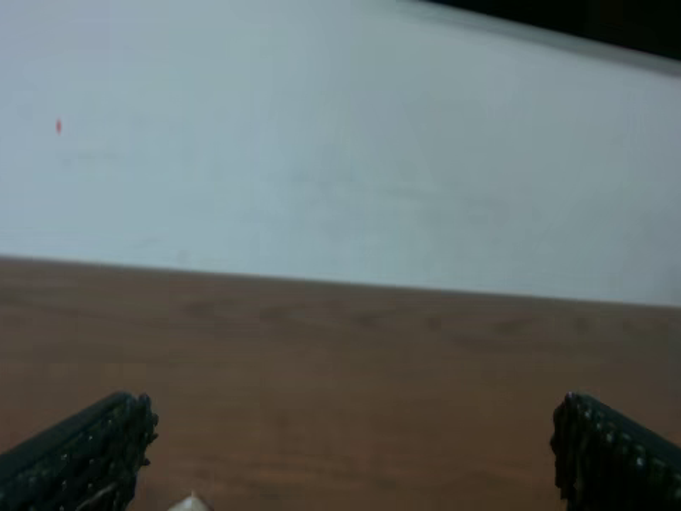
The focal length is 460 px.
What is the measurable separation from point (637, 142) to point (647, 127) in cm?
2.5

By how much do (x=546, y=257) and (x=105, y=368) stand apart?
0.622 meters

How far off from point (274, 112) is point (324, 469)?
0.405m

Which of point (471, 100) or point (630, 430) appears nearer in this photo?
point (630, 430)

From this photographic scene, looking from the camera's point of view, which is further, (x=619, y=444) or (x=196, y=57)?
(x=196, y=57)

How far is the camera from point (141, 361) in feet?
1.410

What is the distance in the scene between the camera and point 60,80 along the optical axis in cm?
51.3

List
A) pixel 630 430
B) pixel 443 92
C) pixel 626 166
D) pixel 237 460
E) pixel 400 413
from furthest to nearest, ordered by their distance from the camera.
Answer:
1. pixel 626 166
2. pixel 443 92
3. pixel 400 413
4. pixel 237 460
5. pixel 630 430

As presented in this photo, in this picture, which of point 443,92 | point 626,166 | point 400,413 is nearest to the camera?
point 400,413

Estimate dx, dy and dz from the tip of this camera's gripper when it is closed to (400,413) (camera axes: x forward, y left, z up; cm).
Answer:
(32.4, -5.3, -11.1)

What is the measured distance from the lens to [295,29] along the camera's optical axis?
1.752ft

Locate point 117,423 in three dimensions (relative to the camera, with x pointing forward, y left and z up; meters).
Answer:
(0.090, 0.043, -0.033)

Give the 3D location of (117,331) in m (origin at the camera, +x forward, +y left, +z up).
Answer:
(0.466, 0.223, -0.076)

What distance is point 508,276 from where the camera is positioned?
0.716 m

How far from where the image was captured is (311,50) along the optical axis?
0.545 metres

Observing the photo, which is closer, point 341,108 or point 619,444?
point 619,444

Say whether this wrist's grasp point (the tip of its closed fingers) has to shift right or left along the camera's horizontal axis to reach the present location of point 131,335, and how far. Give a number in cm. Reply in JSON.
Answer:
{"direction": "left", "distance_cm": 21.1}

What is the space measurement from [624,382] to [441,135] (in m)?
0.380

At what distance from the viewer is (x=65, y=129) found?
53.1 centimetres

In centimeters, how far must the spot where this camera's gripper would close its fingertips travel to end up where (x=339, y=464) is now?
28.7

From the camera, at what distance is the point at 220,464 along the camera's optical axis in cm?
33.6

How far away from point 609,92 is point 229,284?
0.587 meters

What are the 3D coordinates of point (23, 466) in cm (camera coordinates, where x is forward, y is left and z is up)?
(6.8, 4.6, -3.1)

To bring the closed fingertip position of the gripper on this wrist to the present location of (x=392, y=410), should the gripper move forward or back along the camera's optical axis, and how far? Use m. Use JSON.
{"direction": "forward", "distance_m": 0.326}

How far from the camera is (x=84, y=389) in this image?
38.3cm

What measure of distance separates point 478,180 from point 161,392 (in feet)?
1.584

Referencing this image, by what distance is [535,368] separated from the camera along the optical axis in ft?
1.749
